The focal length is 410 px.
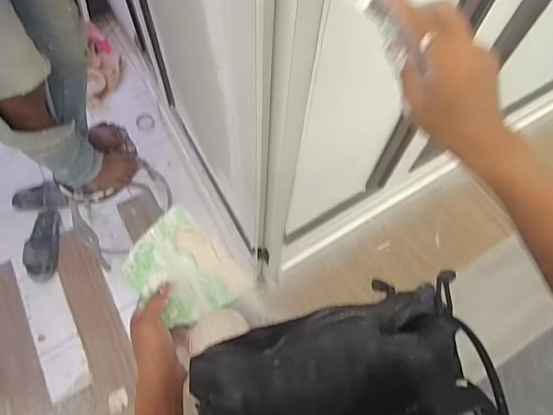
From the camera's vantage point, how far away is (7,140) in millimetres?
789

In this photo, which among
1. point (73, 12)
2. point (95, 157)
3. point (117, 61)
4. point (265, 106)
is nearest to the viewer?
point (265, 106)

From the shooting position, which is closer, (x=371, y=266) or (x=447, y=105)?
(x=447, y=105)

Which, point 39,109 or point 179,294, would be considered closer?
point 179,294

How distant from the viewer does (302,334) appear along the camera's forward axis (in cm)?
38.4

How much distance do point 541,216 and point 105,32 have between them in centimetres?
226.1

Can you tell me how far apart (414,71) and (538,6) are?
0.627 m

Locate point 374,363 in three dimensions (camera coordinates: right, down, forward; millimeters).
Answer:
(74, 119, 343)

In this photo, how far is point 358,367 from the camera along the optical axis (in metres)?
0.344

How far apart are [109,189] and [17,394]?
32.49 inches

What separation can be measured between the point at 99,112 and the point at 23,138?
4.056 ft

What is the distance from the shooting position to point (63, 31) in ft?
2.521

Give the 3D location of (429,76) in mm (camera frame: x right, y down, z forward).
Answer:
(126, -110, 348)

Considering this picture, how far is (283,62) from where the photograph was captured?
541 mm

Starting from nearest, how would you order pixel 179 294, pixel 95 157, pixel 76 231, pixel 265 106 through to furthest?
pixel 179 294 → pixel 265 106 → pixel 95 157 → pixel 76 231

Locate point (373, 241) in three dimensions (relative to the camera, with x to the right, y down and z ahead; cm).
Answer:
(36.8, 12.4, 167.1)

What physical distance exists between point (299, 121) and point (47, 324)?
1.373 meters

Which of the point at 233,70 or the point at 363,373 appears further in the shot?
the point at 233,70

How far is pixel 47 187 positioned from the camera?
1.660 meters

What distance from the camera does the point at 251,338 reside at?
42.8 cm

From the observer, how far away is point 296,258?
4.555 feet

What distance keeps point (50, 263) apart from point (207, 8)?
1.407 metres

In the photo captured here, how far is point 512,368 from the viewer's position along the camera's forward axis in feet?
5.076
